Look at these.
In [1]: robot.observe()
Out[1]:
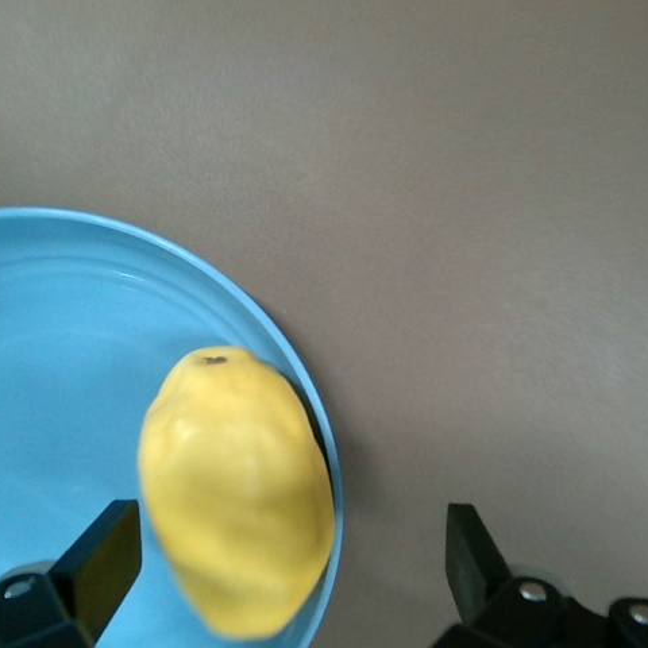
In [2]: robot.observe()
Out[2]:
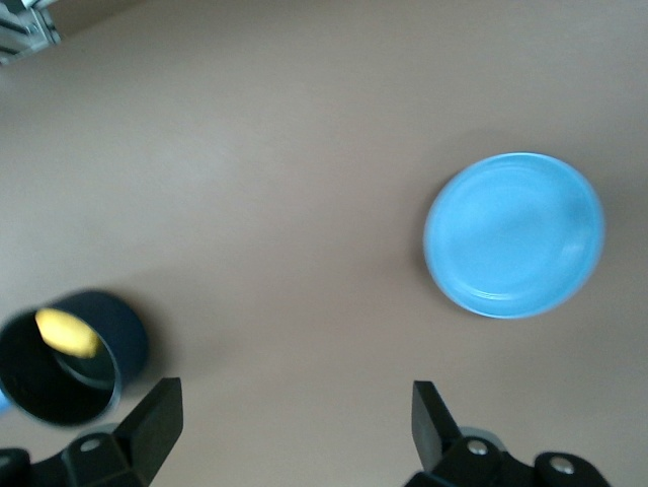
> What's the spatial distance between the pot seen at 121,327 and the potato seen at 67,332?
2.5in
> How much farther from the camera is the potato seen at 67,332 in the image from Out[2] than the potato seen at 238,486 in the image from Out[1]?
13.9in
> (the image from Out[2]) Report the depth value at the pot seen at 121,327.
20.1in
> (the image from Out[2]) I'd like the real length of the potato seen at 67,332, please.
3.5in
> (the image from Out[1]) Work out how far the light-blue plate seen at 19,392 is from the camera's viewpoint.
7.4in
